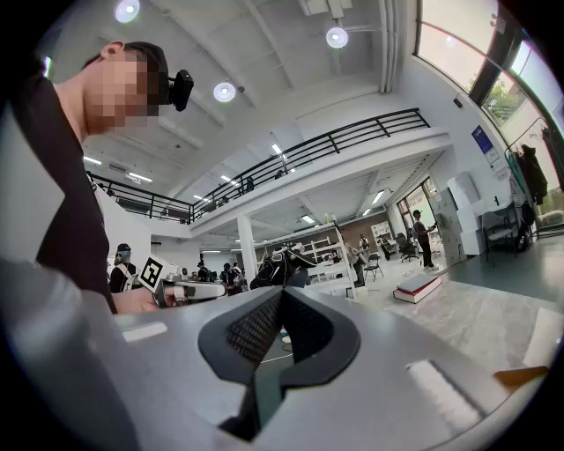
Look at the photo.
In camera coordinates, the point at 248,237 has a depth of 315.2 centimeters.
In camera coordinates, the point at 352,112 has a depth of 271.5 centimeters.
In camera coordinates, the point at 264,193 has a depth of 297.5 centimeters.
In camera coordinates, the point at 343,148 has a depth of 263.2 centimeters.
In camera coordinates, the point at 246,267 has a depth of 299.6 centimeters.
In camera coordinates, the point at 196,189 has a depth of 679.7 centimeters.
